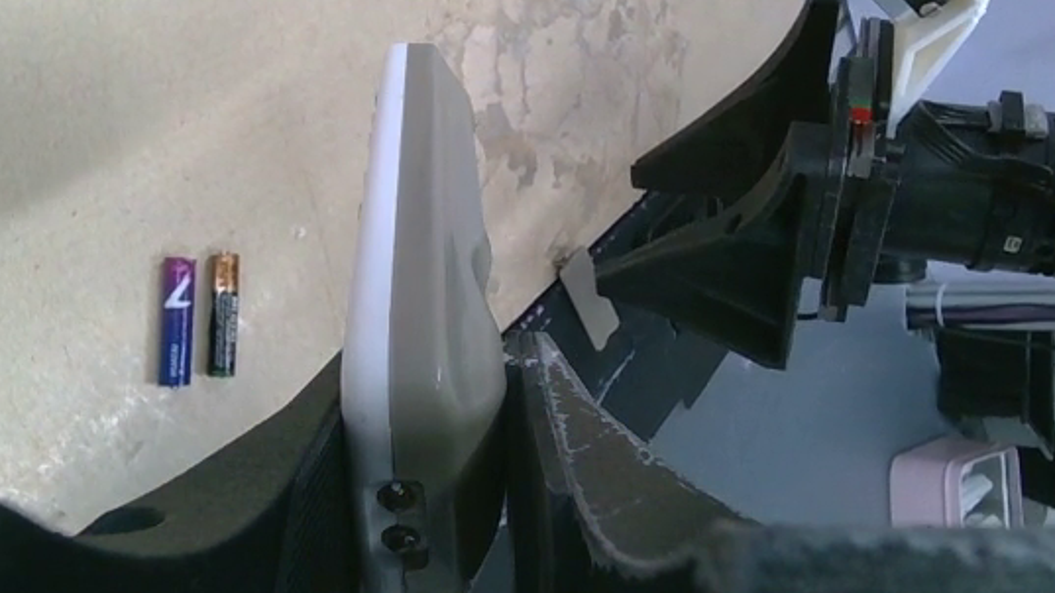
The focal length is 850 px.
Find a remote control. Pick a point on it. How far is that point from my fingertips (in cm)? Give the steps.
Where the fingertips would meet: at (454, 344), depth ≈ 14.8 cm
Remote control: at (423, 256), depth ≈ 12.5 cm
Forward = object depth − fingertip depth = 12.5 − 14.8 = -2.3 cm
Right of the fingertips ≈ -0.3 cm
Down from the fingertips ≈ -1.7 cm
Distance = √(forward² + right² + down²) = √((-2.3)² + (-0.3)² + (-1.7)²) = 2.9 cm
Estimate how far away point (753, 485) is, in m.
0.56
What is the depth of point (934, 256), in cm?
29.2
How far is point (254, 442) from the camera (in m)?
0.10
